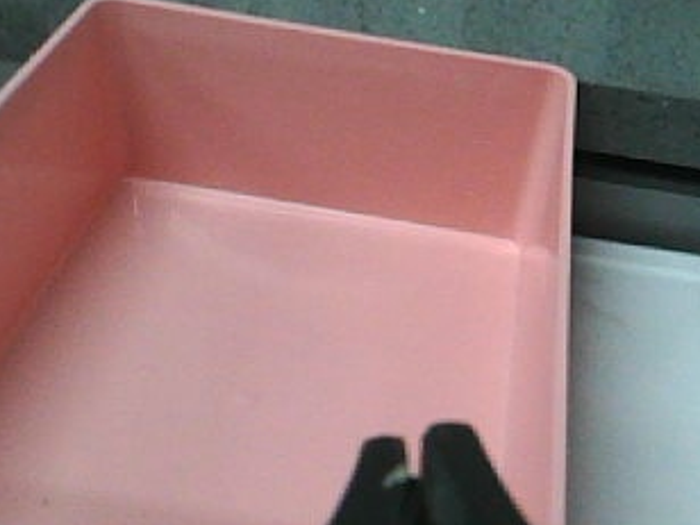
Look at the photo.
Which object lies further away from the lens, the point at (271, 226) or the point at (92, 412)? I'd go with the point at (271, 226).
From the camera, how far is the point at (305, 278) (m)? It's about 0.547 metres away.
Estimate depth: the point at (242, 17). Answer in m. Roughly 0.544 metres.
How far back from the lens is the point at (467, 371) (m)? The point at (467, 371) sits about 0.504 metres away.
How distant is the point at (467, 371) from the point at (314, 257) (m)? The distance is about 0.104 metres.
